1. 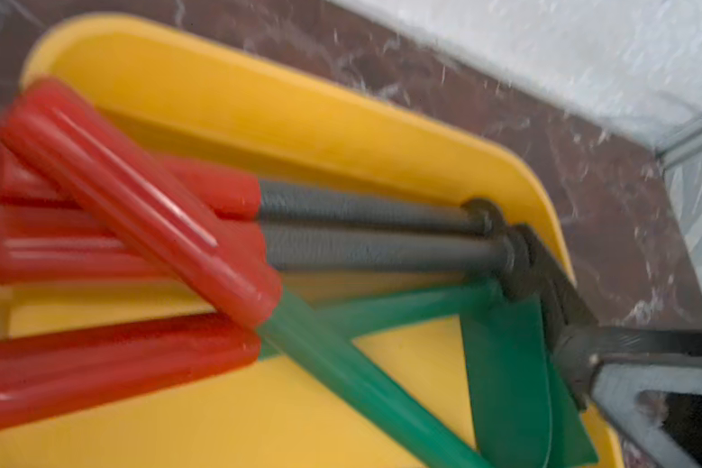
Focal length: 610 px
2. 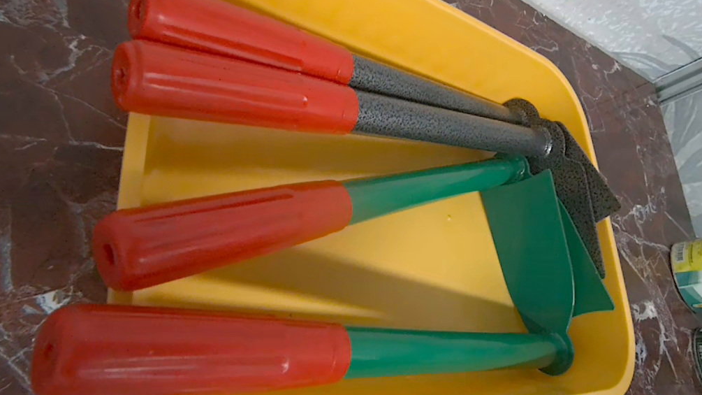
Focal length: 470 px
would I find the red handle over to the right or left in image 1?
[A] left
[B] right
[A]
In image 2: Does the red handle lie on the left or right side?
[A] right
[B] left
[B]
